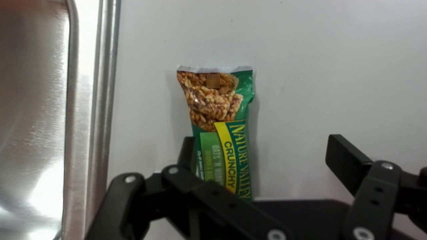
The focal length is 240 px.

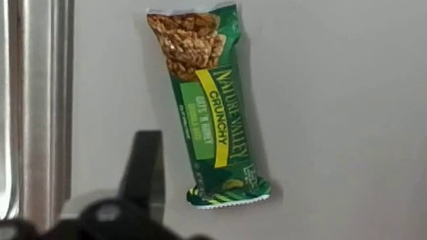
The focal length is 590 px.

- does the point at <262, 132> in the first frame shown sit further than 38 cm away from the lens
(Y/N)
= N
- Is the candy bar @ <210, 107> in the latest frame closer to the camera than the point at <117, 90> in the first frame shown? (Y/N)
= N
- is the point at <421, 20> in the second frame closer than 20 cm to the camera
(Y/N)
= N
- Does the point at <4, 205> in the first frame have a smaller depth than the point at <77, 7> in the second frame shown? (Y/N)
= Y
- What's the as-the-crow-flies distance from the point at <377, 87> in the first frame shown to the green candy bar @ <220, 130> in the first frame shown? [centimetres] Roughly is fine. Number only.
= 13
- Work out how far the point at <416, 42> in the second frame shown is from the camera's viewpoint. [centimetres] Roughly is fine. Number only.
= 38
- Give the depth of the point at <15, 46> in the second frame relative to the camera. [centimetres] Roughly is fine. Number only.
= 38
